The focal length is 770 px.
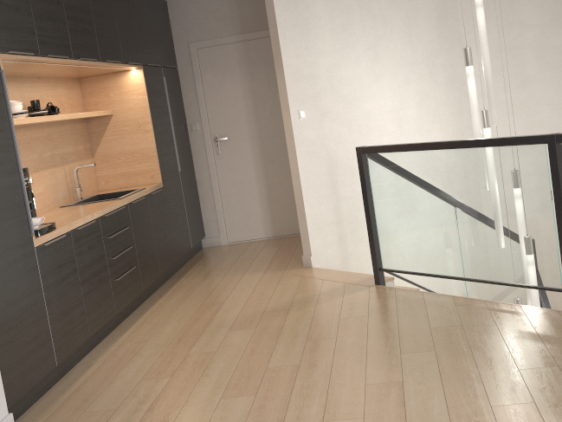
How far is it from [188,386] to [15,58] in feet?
6.86

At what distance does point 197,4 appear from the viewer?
25.5 feet

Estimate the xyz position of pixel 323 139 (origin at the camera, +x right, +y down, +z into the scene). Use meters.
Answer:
(0.36, -0.60, 6.45)

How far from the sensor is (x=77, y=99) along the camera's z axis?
6.69m

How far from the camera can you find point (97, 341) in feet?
16.8

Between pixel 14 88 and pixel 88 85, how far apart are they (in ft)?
4.21

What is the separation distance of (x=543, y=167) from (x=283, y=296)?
7.04ft

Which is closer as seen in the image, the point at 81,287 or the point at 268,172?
the point at 81,287

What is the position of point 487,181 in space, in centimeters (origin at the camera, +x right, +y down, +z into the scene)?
(124, -18, 462)

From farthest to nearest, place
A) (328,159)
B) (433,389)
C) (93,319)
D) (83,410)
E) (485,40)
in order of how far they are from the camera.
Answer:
(328,159)
(485,40)
(93,319)
(83,410)
(433,389)

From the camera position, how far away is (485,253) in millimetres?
4748

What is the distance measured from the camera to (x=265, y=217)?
804 cm

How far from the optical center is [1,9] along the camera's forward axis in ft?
13.9

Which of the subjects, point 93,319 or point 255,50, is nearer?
point 93,319

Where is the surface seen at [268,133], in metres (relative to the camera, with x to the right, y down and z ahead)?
(-0.13, -0.80, 7.89)

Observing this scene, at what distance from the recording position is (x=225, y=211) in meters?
8.08

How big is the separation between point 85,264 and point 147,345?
66 centimetres

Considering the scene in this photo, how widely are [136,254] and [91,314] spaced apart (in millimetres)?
1042

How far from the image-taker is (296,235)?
26.3ft

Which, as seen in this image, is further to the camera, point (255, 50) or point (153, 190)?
point (255, 50)

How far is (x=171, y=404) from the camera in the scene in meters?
3.87

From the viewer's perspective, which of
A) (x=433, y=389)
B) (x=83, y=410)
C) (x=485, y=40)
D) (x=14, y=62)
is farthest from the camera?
(x=485, y=40)

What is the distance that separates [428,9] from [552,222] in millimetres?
3491
